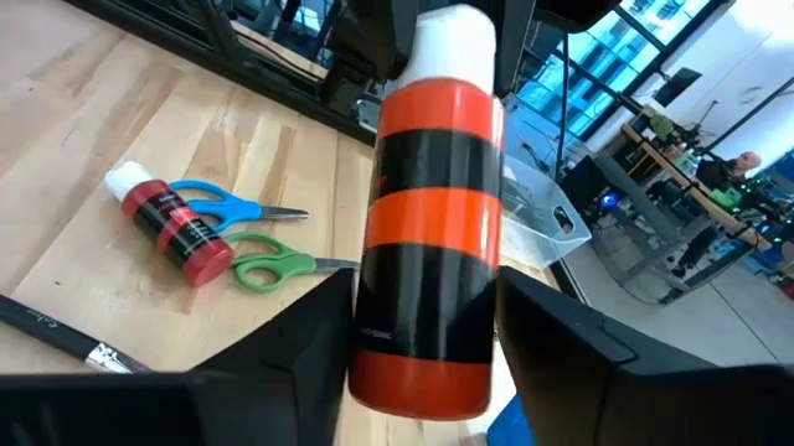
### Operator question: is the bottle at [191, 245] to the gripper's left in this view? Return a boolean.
True

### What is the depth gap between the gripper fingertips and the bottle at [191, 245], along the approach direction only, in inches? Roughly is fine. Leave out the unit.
6

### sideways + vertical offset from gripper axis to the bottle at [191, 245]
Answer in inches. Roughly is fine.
6 to the left, then 2 down

